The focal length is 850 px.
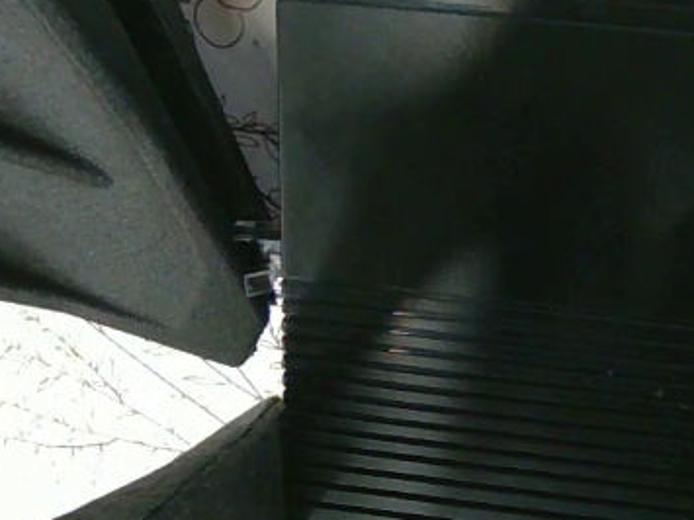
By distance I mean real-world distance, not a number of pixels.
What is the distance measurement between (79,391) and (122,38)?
3.41 inches

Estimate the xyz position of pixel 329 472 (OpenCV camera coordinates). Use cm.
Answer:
(-0.2, 3.4, 13.5)

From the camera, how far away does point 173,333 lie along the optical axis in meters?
0.138

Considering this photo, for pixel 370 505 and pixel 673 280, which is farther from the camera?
pixel 370 505

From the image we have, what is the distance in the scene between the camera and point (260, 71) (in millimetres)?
148

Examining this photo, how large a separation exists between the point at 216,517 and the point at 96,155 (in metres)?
0.050

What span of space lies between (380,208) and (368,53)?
2.1cm

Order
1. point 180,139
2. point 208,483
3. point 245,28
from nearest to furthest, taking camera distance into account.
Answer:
point 208,483
point 180,139
point 245,28

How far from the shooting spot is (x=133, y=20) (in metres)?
0.126

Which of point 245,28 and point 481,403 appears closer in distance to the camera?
point 481,403

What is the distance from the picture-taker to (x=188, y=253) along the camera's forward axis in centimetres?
12.9

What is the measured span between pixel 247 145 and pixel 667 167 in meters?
0.074

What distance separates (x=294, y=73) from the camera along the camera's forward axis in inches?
4.68

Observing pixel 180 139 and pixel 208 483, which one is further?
pixel 180 139

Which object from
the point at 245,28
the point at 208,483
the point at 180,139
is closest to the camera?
the point at 208,483

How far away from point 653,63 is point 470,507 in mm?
72

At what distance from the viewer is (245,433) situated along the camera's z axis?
12.4 cm

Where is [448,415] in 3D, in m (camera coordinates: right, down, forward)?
(0.016, 0.023, 0.126)

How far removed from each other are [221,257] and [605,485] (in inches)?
2.63

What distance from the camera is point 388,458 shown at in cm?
13.1

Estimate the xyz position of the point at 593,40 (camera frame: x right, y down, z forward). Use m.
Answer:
(0.032, -0.028, 0.106)

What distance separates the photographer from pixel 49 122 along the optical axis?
4.65 inches

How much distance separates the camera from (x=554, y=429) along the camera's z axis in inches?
4.80
